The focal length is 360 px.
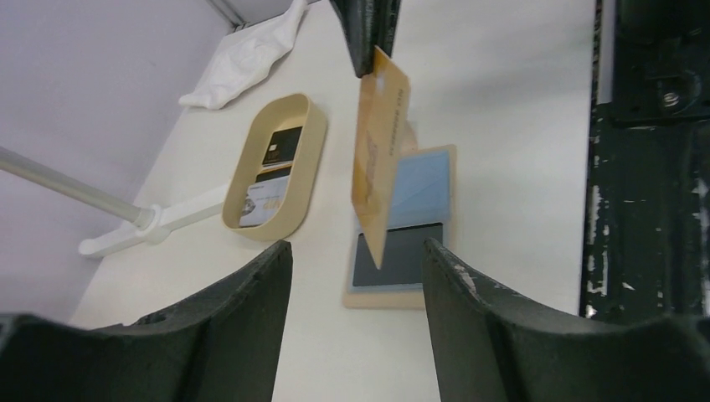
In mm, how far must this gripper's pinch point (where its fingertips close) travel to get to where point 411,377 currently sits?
178

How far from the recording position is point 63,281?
60.2 cm

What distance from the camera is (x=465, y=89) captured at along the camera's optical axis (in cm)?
37.9

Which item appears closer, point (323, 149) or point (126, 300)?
point (323, 149)

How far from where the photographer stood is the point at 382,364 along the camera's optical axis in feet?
0.96

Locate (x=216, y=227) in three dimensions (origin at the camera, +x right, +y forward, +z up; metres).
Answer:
(-0.196, 0.491, -0.034)

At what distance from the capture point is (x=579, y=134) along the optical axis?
0.30m

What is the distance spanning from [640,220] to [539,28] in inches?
8.88

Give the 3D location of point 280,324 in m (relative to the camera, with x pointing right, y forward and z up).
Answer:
(-0.027, 0.122, -0.041)

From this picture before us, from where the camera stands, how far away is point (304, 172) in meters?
0.41

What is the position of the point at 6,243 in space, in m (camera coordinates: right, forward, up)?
(-0.539, 0.545, -0.063)

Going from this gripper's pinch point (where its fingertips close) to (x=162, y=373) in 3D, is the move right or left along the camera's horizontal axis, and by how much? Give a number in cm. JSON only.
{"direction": "left", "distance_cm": 2.7}

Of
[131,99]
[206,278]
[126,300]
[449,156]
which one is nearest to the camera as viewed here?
[449,156]

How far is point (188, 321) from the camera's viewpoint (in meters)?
0.07

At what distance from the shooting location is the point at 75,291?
24.14 inches

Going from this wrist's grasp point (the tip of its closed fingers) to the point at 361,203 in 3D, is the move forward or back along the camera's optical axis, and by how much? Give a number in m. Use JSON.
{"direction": "forward", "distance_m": 0.019}

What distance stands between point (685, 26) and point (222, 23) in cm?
84.5

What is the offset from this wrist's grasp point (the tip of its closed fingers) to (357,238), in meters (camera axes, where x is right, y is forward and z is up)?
(-0.002, 0.213, -0.017)

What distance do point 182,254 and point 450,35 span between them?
1.491 feet

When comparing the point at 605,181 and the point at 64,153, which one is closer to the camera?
the point at 605,181

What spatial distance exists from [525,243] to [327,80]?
1.169 feet

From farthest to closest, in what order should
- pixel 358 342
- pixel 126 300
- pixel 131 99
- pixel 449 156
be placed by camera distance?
pixel 131 99
pixel 126 300
pixel 449 156
pixel 358 342

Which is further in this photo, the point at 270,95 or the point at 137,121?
the point at 137,121

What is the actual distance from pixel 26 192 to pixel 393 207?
597mm

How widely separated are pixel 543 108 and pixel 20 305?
30.45 inches

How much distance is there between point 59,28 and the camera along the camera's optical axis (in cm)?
58.8

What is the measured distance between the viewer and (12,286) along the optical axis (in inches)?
21.74
